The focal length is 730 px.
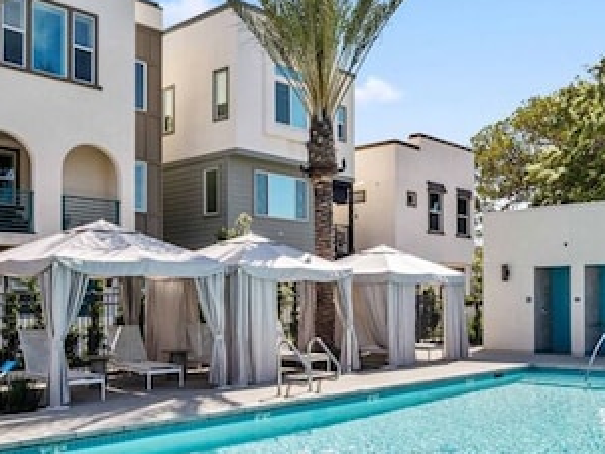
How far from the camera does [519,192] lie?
31.5m

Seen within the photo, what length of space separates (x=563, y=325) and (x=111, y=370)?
11778 millimetres

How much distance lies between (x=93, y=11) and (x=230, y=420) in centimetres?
1154

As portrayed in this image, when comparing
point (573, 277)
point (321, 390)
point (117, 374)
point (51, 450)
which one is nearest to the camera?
point (51, 450)

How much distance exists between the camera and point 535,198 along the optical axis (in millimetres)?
26137

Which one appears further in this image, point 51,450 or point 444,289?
point 444,289

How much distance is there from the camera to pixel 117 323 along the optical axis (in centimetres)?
1822

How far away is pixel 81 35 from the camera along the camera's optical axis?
18.4 meters

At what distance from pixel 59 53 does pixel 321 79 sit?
5998 mm

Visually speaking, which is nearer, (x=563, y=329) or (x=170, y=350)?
(x=170, y=350)

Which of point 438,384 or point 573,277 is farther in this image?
point 573,277

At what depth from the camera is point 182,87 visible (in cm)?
2251

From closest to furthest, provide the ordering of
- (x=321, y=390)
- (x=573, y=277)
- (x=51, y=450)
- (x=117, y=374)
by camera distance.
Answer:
1. (x=51, y=450)
2. (x=321, y=390)
3. (x=117, y=374)
4. (x=573, y=277)

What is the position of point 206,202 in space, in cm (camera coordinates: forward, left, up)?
(2134, 264, 65)

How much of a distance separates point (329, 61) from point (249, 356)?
23.1 ft

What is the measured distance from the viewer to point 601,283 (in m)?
18.7

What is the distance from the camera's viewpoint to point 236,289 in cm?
1402

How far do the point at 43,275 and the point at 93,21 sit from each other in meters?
8.65

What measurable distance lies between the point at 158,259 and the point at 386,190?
1390 centimetres

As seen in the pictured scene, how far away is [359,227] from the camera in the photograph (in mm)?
25965

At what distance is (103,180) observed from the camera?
1932 centimetres

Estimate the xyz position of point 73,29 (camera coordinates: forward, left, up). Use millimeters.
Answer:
(18188, 5182, 4503)

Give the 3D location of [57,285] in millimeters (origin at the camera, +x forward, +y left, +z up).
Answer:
(11606, 3651, -911)
